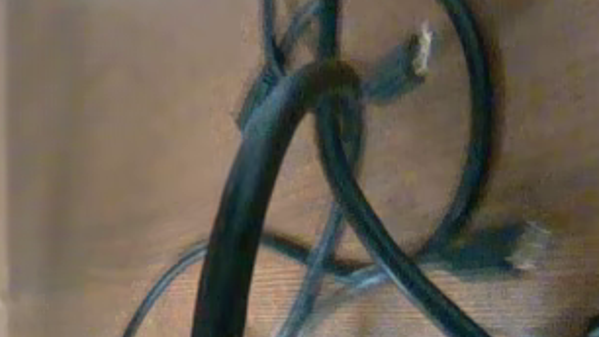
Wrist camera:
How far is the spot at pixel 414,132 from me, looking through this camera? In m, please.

0.229 m

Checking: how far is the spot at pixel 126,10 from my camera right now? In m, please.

0.455 m

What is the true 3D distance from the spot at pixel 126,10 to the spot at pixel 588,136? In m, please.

0.355 m

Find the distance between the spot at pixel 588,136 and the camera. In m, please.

0.180 m

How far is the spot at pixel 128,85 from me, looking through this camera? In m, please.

0.444 m

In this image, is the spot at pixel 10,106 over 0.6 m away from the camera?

Yes

